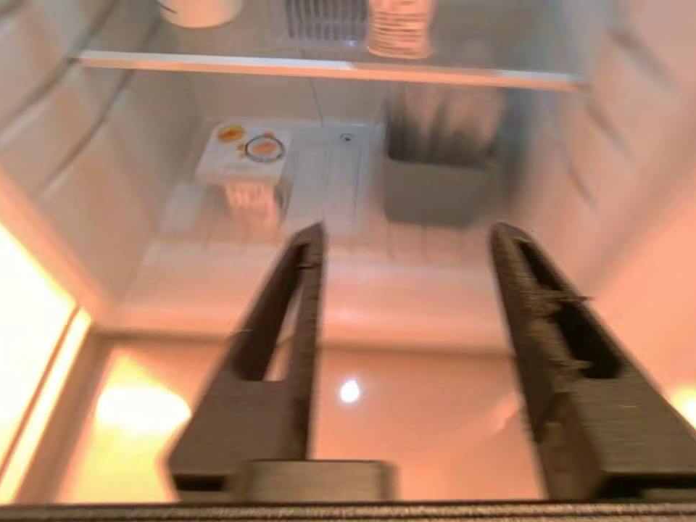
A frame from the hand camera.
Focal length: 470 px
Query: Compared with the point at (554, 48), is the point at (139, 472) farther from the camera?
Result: Yep.
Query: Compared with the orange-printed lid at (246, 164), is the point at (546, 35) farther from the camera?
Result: Nope.
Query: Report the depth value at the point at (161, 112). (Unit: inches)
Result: 15.4 in.
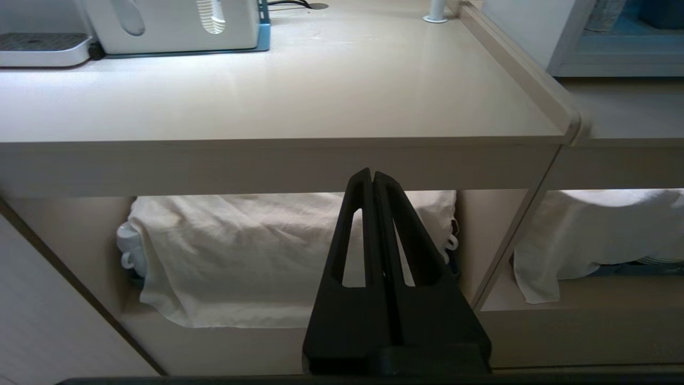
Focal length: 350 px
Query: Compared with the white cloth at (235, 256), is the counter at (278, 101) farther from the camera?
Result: Nope.
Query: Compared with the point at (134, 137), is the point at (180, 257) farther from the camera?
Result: Yep.
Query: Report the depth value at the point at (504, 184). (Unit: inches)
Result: 20.6 in.
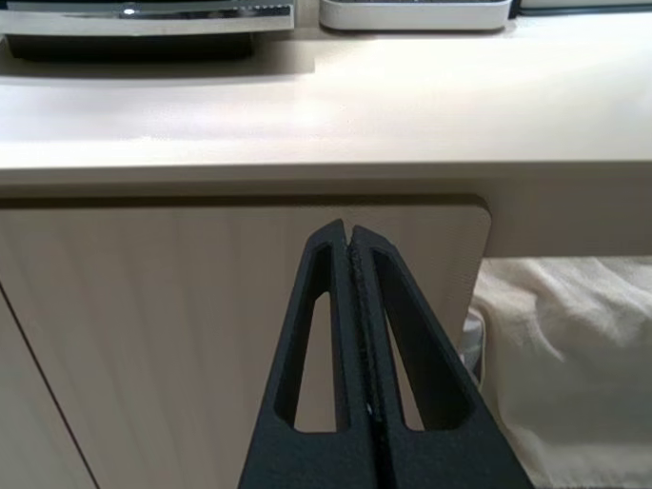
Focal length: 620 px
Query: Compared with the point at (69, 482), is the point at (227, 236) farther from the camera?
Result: Nope.
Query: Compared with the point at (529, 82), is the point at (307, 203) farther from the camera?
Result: Nope.
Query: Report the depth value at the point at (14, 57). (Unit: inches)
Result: 22.3 in.
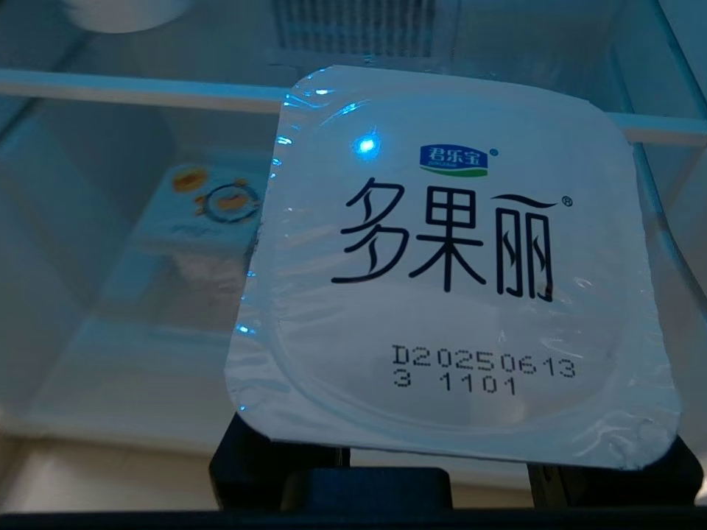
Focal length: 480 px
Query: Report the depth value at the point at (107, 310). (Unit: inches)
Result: 12.2 in.
